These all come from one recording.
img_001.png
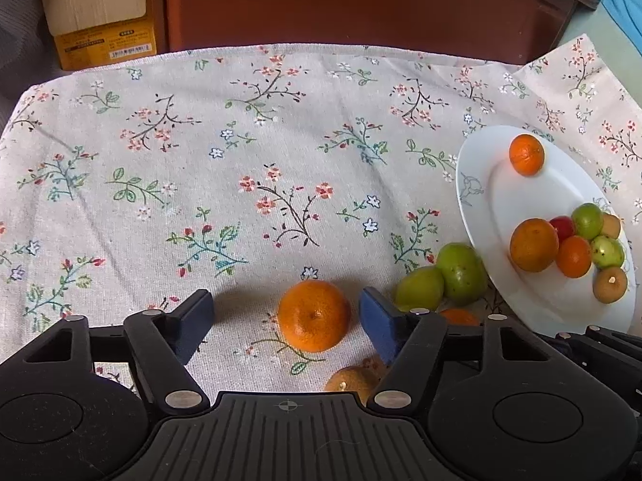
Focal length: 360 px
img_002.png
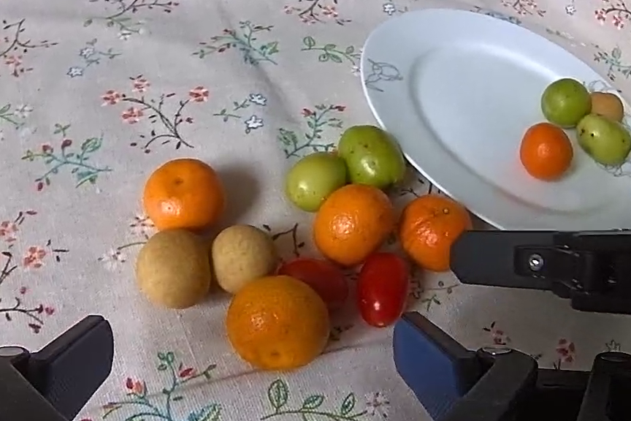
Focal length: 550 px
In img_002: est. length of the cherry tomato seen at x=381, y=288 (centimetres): 3.0
